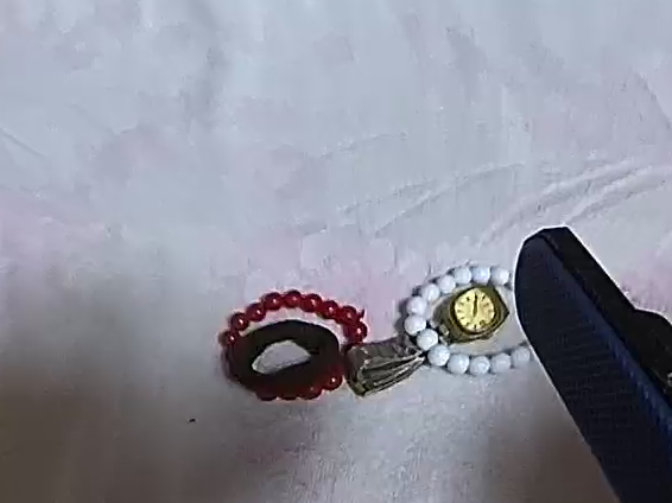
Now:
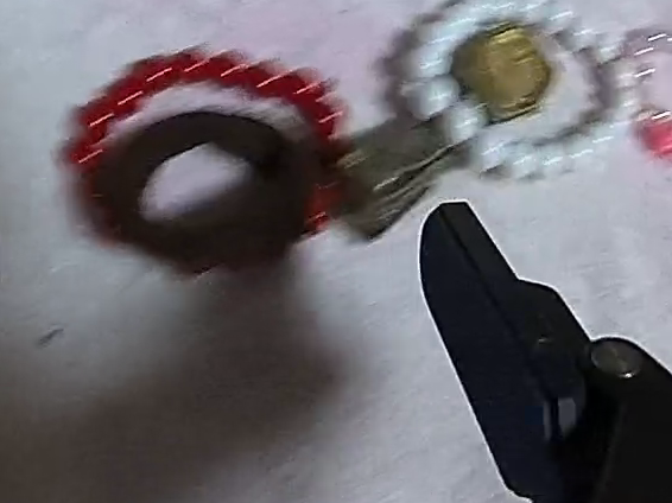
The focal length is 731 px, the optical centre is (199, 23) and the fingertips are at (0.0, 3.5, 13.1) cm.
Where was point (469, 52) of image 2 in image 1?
[448, 302]
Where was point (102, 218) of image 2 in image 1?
[232, 370]
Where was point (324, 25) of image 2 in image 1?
[370, 282]
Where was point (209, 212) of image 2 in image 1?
[286, 373]
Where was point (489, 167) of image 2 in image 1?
[441, 365]
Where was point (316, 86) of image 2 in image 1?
[355, 314]
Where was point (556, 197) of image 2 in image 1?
[479, 386]
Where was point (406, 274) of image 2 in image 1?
[378, 414]
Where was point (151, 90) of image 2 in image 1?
[271, 309]
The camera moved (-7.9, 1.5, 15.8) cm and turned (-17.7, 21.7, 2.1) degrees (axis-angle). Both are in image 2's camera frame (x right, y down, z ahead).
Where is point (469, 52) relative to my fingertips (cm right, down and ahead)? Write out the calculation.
Same point in image 1: (448, 302)
Lens distortion: too large to triangulate
Estimated depth ≈ 18.8 cm
Right of the camera ≈ 7.3 cm
Down from the camera ≈ 0.8 cm
Offset = (right, down, depth) − fingertips = (7.3, 0.8, 18.8) − (0.0, 3.5, 13.1) = (7.3, -2.7, 5.7) cm
Is that point where the fingertips would close? no
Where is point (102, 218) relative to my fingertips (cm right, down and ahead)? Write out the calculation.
Same point in image 1: (232, 370)
Lens distortion: too large to triangulate
Estimated depth ≈ 15.8 cm
Right of the camera ≈ -2.2 cm
Down from the camera ≈ 4.4 cm
Offset = (right, down, depth) − fingertips = (-2.2, 4.4, 15.8) − (0.0, 3.5, 13.1) = (-2.2, 0.9, 2.7) cm
Is that point where the fingertips would close? no
